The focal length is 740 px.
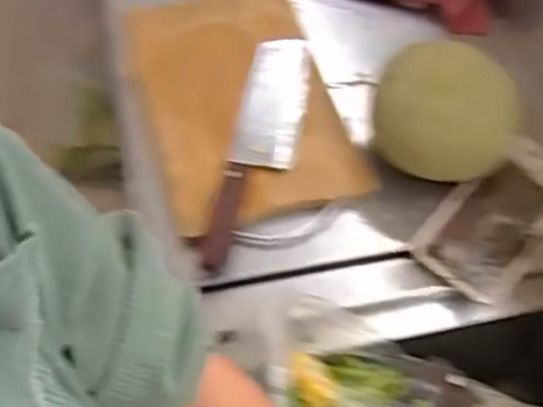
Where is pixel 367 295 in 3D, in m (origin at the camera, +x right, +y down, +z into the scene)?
(0.094, 0.090, 0.722)

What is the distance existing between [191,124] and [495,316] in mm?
360

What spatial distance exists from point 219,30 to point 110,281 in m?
0.518

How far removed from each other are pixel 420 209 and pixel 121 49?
37.0 cm

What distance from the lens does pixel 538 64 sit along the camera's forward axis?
0.883 meters

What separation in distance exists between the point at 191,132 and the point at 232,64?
0.097 m

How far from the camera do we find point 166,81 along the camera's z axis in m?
0.797

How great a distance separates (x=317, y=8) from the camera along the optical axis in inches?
36.64

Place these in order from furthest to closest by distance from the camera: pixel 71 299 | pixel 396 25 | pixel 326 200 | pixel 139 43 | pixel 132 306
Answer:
pixel 396 25 > pixel 139 43 > pixel 326 200 > pixel 132 306 > pixel 71 299

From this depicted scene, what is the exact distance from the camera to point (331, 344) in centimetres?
68.6

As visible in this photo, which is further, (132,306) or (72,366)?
(132,306)

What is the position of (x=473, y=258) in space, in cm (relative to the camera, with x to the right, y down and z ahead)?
(19.5, 5.3, 70.8)

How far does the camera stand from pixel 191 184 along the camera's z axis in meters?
0.746

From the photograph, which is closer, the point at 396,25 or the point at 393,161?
the point at 393,161

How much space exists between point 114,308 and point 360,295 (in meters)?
0.385

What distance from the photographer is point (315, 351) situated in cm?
69.3

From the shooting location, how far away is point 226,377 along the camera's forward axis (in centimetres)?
45.1

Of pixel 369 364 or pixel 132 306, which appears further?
pixel 369 364

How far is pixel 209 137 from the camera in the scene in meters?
0.761

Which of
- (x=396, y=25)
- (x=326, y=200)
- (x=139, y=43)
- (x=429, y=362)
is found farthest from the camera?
(x=396, y=25)

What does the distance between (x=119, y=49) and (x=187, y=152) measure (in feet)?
0.518

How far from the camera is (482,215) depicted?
0.729 metres

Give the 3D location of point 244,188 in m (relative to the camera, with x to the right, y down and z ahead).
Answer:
(-0.028, -0.015, 0.752)
